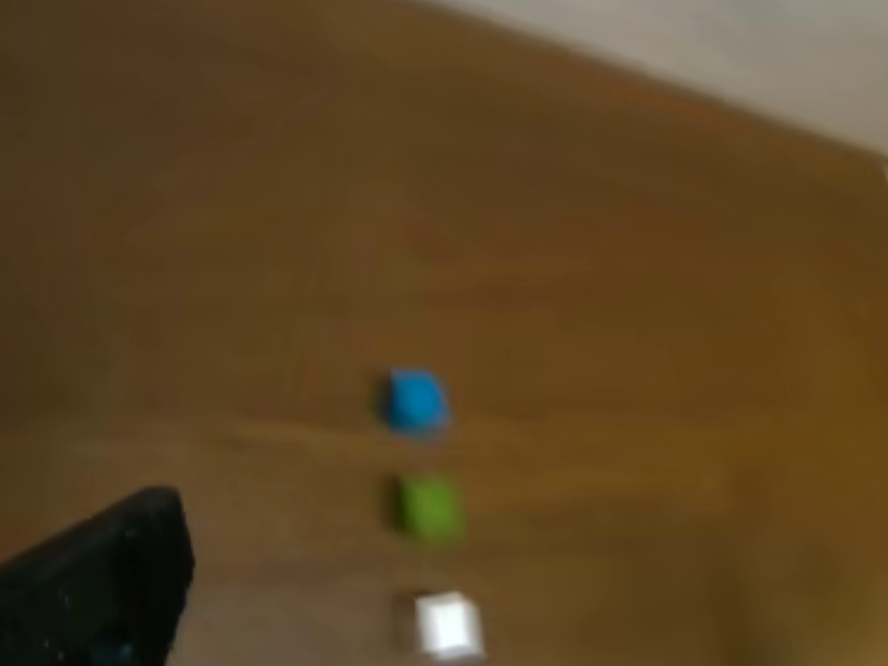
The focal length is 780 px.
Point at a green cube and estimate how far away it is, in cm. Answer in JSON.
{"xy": [428, 495], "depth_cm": 42.7}
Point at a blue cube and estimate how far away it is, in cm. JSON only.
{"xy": [416, 399], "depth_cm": 45.3}
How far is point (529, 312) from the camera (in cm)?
57.1
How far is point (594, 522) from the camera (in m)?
0.513
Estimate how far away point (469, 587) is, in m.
0.442
